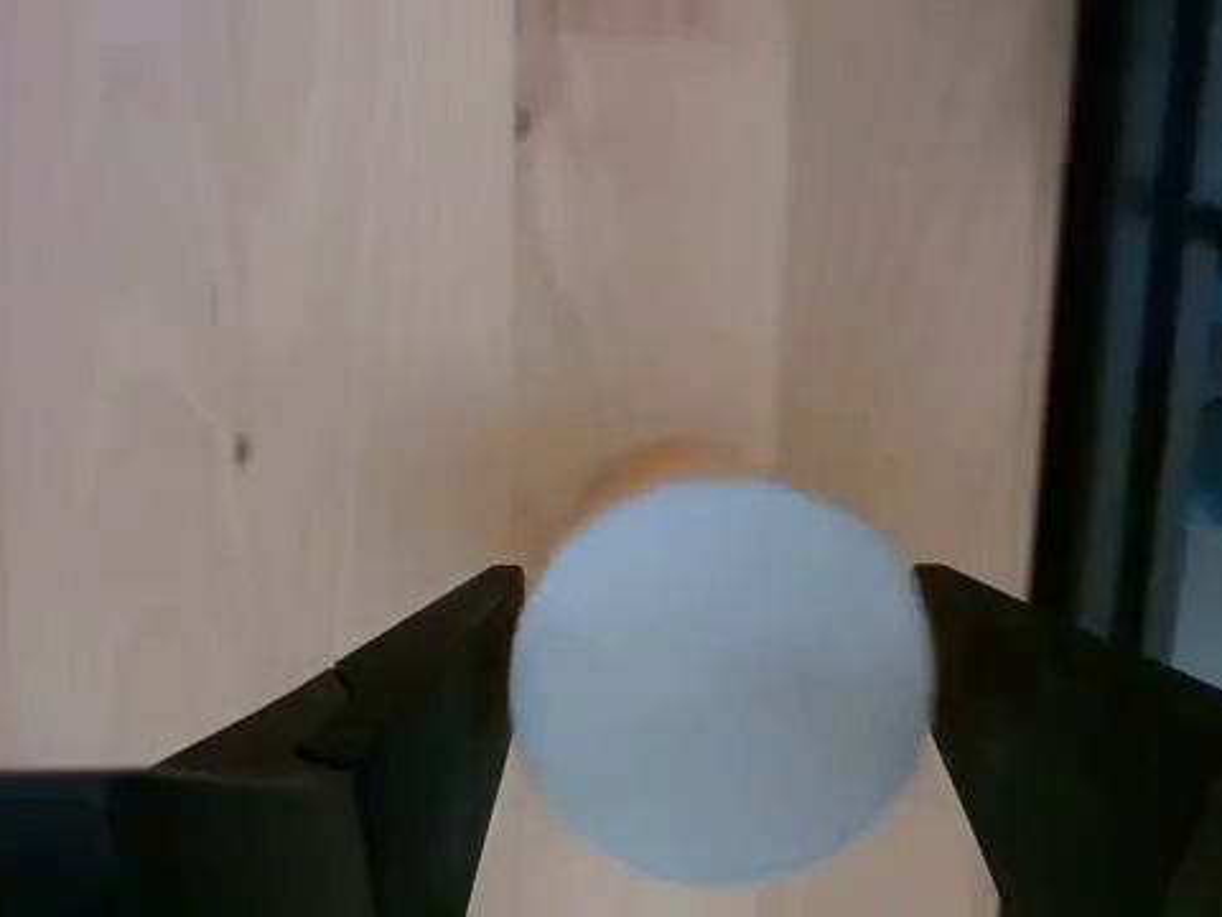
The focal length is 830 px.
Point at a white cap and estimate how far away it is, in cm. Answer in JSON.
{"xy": [719, 673], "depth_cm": 8.3}
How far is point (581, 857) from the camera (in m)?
0.16
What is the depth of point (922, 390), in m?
0.15
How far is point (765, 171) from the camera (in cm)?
14.2
